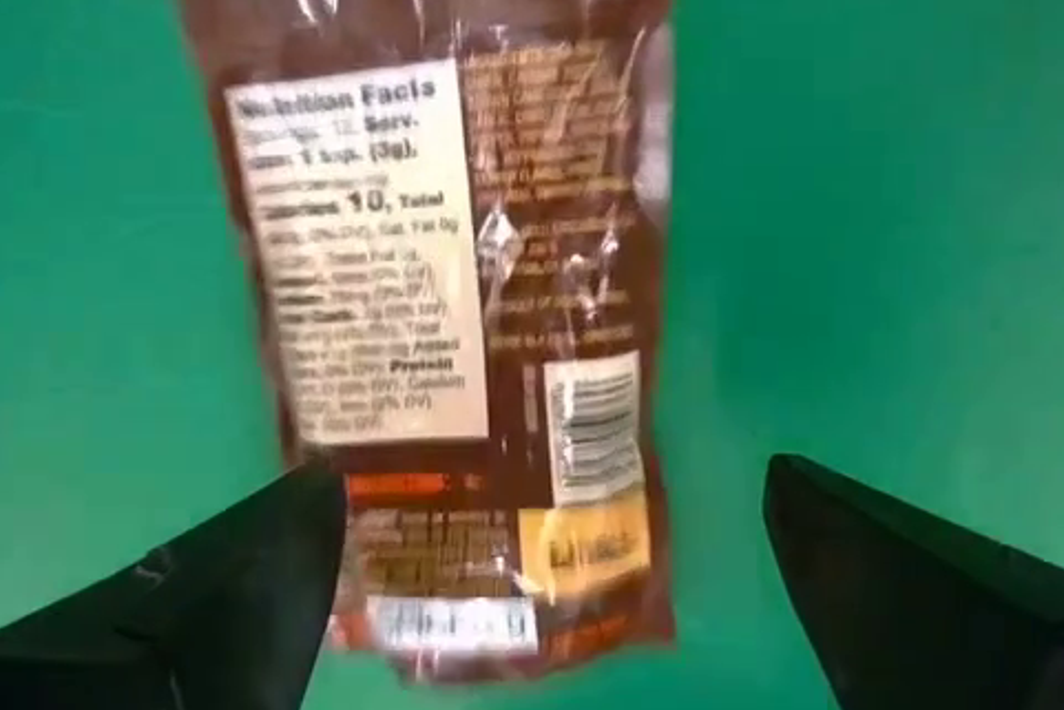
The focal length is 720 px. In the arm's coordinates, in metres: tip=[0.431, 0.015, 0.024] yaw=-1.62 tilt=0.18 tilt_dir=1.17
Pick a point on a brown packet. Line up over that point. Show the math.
Brown packet: pixel (436, 107)
Where the gripper would land: (581, 457)
Offset right in the picture ≈ -0.025 m
Offset up in the picture ≈ 0.057 m
Picture right, in the arm's axes = (cos(yaw), sin(yaw)) = (cos(-1.62), sin(-1.62)) = (-0.049, -0.999)
Picture up, in the arm's axes = (-sin(yaw), cos(yaw)) = (0.999, -0.049)
Move = offset right × picture right + offset up × picture up = -0.025 × (-0.049, -0.999) + 0.057 × (0.999, -0.049) = (0.058, 0.022) m
New position = tip + move = (0.431, 0.015) + (0.058, 0.022) = (0.489, 0.037) m
Distance to move = √(0.058² + 0.022²) = 0.062 m
Already lined up (within 0.02 m)? 0.062 ≥ 0.02, so no
